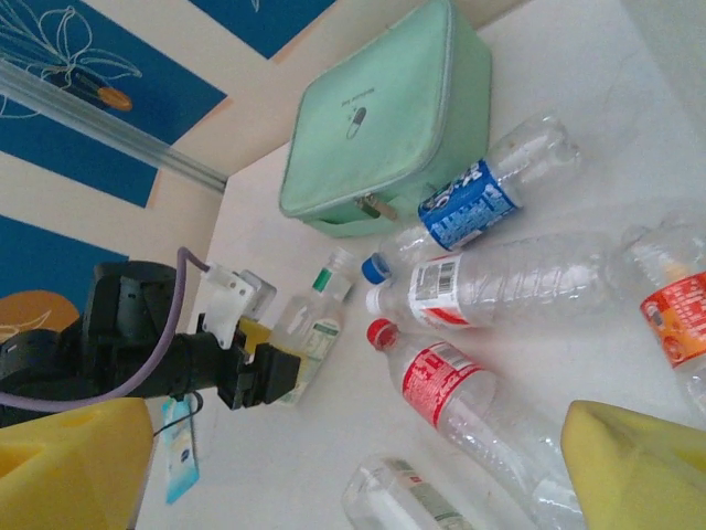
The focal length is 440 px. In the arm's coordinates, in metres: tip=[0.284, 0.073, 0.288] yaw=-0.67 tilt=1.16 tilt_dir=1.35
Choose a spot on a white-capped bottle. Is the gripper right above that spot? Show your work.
White-capped bottle: pixel (307, 328)
Going straight down, the gripper lands at: (669, 474)
Gap right in the image ~ -0.301 m
Gap up in the image ~ 0.159 m
Image right, in the arm's axes = (cos(yaw), sin(yaw)) = (cos(-0.67), sin(-0.67)) = (0.784, -0.621)
Image up, in the arm's axes = (-sin(yaw), cos(yaw)) = (0.621, 0.784)
Move = gap right * image right + gap up * image up = -0.301 * (0.784, -0.621) + 0.159 * (0.621, 0.784) = (-0.137, 0.312) m
Goal = tip + move = (0.284, 0.073) + (-0.137, 0.312) = (0.147, 0.385) m
Distance to move = sqrt((-0.137)**2 + 0.312**2) = 0.341 m
Lined up (within 0.02 m)? 0.341 >= 0.02, so no
